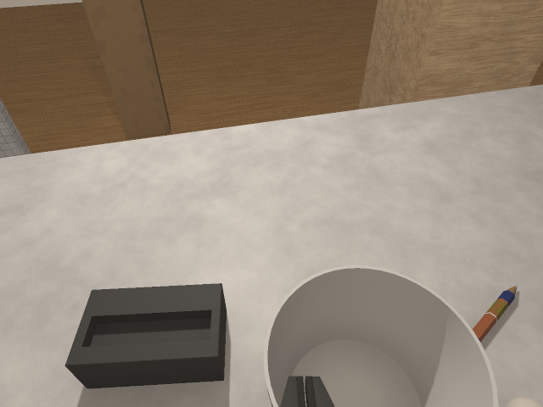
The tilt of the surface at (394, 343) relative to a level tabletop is 77°.
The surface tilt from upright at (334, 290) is 7°.
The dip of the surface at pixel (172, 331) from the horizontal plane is 0°.
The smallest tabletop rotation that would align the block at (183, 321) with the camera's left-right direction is 3°.
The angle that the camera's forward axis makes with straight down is 46°.
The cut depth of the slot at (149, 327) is 1.2 cm.
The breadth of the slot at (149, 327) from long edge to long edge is 2.4 cm.
